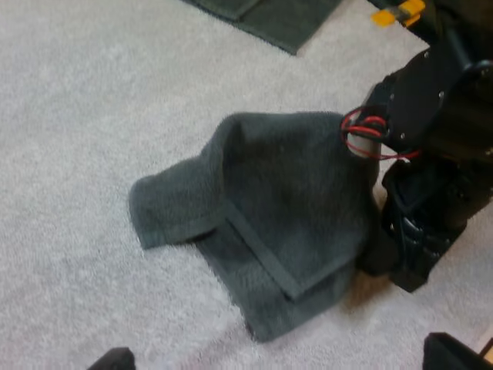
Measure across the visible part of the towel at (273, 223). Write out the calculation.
Actual size ≈ 17.8 cm
Endpoints: (212, 137), (330, 304)
Size in pixels = √((330 - 212)² + (304 - 137)²) = 204 px
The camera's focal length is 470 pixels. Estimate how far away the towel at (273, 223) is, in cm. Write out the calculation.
Distance from the camera = focal length · actual size / size in pixels = 470 · 17.8 / 204 = 41.0 cm
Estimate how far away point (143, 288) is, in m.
0.374
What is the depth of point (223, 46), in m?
0.559
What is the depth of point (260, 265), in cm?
39.8
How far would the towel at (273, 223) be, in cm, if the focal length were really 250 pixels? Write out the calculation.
Distance from the camera = focal length · actual size / size in pixels = 250 · 17.8 / 204 = 21.8 cm
